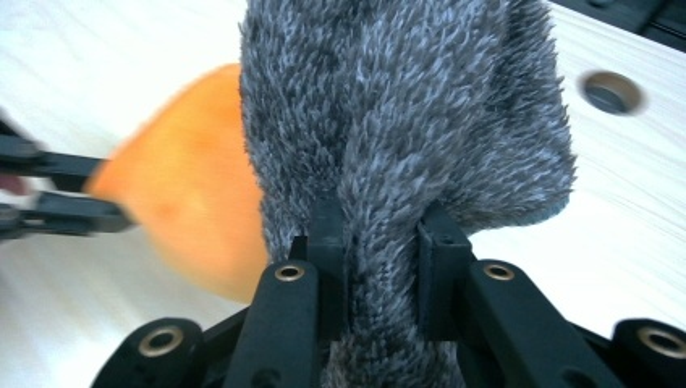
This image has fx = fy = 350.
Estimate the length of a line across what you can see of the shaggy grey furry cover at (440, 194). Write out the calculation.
Physical span ≈ 8.4 cm
Opposite edges: (264, 194), (568, 194)
Span in the image = 568 - 264 = 304 px
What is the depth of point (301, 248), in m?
0.09
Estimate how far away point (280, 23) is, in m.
0.08
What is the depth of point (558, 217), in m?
0.24
